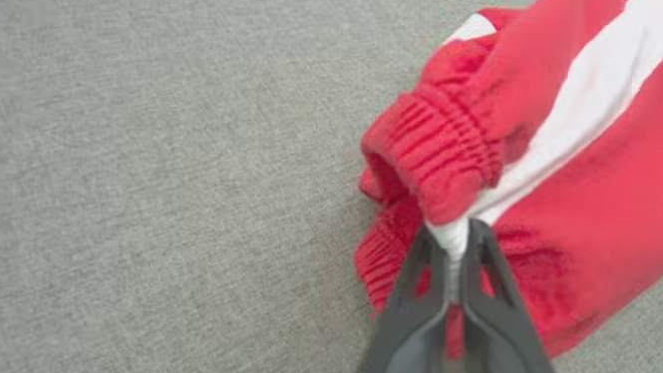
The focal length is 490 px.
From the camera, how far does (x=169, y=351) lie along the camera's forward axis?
15.8cm

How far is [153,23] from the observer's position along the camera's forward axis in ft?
0.81

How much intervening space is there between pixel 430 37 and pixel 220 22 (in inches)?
4.31

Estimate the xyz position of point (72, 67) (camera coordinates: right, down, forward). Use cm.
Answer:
(-10.2, -4.8, 22.1)

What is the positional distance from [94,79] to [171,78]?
0.03m

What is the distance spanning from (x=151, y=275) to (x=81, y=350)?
29mm

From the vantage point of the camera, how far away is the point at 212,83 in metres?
0.23

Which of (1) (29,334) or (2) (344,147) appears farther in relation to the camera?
(2) (344,147)

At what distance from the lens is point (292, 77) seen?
0.773ft

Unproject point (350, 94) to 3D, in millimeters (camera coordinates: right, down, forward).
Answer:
(10, -43, 234)

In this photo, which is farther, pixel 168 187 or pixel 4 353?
pixel 168 187

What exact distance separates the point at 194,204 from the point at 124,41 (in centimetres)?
9.2

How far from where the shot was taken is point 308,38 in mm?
255

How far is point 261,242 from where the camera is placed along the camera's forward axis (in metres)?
0.18

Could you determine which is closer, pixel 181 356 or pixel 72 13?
pixel 181 356

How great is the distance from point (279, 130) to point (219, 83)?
36 millimetres

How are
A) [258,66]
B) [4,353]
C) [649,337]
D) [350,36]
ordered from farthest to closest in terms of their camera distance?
1. [350,36]
2. [258,66]
3. [649,337]
4. [4,353]

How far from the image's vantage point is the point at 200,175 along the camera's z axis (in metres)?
0.20

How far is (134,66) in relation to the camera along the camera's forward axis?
226mm

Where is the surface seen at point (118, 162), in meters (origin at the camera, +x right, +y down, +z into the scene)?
(-0.075, -0.008, 0.195)

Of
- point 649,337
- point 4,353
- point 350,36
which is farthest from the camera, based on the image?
point 350,36

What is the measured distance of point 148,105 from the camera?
0.21 m

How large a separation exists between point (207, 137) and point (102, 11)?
89 mm
